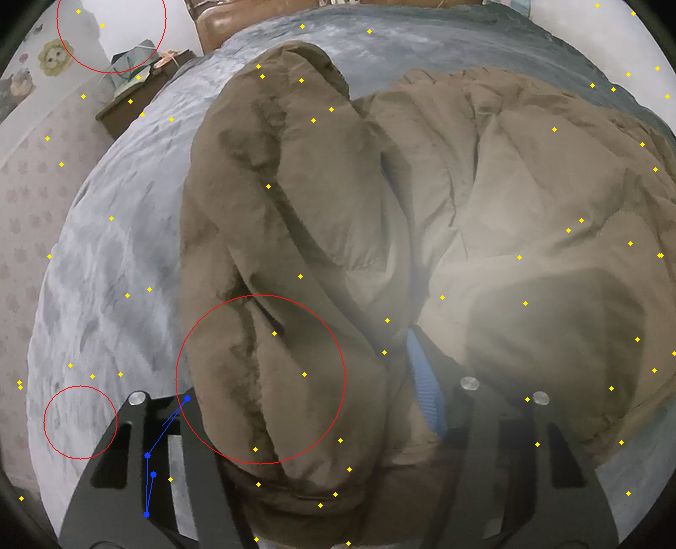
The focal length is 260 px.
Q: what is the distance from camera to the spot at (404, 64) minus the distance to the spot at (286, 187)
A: 340 mm
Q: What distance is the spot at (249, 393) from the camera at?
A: 63 mm
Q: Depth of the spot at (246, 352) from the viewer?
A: 68 mm
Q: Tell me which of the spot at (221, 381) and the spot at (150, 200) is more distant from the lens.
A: The spot at (150, 200)
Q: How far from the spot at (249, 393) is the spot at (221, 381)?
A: 8 mm
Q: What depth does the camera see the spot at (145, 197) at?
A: 283 mm
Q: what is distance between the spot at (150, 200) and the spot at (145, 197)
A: 26 mm
